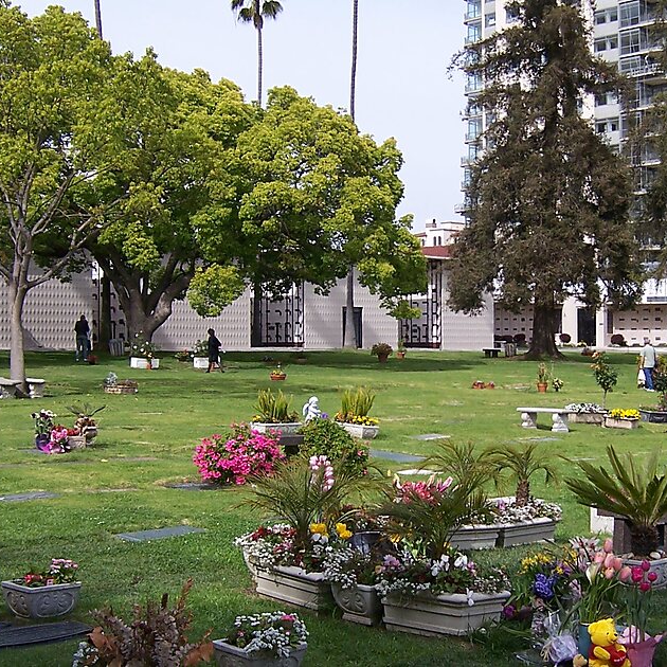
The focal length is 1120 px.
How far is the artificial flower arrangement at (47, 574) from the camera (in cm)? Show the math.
Opposite edges: (13, 579), (78, 571)
Physical size ≈ 40.3 cm
Apparent size = √((78 − 13)² + (579 − 571)²) = 65 px
Depth = focal length × physical size / apparent size = 1120 × 40.3 / 65 = 694.4 cm
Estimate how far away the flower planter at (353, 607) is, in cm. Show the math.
Opposite edges: (335, 604), (382, 604)
Physical size ≈ 28.2 cm
Apparent size = 382 − 335 = 47 px
Depth = focal length × physical size / apparent size = 1120 × 28.2 / 47 = 672.0 cm
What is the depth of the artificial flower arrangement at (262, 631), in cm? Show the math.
Opposite edges: (232, 625), (307, 639)
Physical size ≈ 38.3 cm
Apparent size = √((307 − 232)² + (639 − 625)²) = 76 px
Depth = focal length × physical size / apparent size = 1120 × 38.3 / 76 = 564.4 cm
